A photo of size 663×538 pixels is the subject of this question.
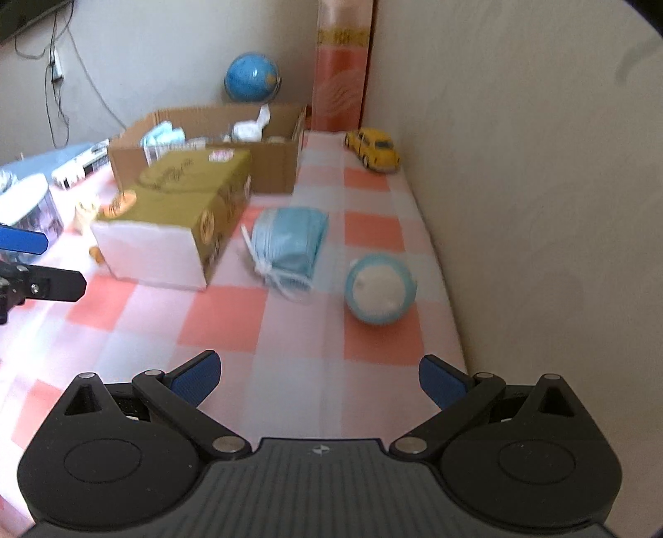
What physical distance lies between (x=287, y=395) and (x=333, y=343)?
0.047 meters

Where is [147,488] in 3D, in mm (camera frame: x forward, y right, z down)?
(38, -30, 35)

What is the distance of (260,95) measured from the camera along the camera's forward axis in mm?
955

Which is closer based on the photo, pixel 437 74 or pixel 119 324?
pixel 119 324

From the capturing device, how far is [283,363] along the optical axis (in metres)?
0.185

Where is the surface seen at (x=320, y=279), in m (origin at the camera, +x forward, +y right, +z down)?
(0.237, -0.001, -0.003)

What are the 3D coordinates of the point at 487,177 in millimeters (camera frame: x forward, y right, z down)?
(190, 120, -76)

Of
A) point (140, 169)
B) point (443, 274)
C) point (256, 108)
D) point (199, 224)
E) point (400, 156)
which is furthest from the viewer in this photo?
point (400, 156)

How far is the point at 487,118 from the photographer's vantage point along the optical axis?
183 mm

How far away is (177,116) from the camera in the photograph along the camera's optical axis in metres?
0.365

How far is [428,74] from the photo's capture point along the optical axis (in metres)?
0.292

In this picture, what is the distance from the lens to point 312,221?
247 millimetres

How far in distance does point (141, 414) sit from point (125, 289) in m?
0.185

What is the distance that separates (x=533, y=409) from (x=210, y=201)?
217 mm

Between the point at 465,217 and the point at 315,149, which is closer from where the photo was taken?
the point at 465,217

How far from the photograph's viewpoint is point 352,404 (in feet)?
0.551

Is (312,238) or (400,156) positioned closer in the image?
(312,238)

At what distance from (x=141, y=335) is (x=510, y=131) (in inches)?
11.27

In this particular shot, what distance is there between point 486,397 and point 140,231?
8.44 inches

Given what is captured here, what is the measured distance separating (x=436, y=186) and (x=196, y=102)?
1264mm

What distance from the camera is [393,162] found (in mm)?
378

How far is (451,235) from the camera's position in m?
0.249

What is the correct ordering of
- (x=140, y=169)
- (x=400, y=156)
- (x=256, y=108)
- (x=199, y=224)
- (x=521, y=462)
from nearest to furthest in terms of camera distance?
(x=521, y=462) → (x=199, y=224) → (x=140, y=169) → (x=256, y=108) → (x=400, y=156)
